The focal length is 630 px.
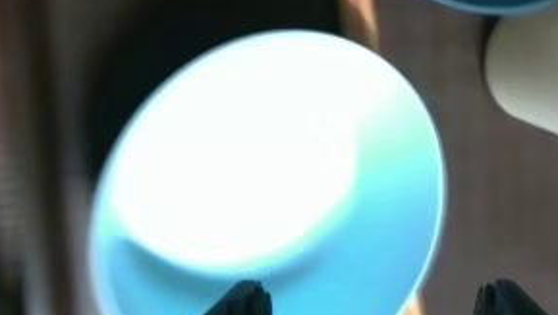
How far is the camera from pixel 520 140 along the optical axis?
1.002 ft

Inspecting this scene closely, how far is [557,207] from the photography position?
324 mm

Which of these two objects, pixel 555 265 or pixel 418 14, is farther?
pixel 555 265

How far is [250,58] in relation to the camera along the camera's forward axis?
20.9cm

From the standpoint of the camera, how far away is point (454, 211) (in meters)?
0.30

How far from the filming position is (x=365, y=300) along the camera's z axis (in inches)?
9.34

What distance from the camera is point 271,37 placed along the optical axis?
0.636ft

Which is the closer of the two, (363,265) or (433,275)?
(363,265)

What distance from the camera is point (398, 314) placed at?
0.23 m

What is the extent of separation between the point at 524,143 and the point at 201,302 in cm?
17.5

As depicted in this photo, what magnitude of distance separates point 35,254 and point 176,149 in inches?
2.20

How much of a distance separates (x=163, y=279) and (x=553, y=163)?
206 millimetres

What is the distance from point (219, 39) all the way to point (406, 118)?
0.07 m

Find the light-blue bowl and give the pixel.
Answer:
[267,205]

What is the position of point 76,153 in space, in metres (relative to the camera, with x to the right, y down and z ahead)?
(-0.066, -0.002, 0.222)

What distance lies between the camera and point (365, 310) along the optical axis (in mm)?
234

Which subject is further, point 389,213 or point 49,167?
point 389,213

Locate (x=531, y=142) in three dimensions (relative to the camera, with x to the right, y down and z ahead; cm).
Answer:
(13.0, -0.7, 30.9)
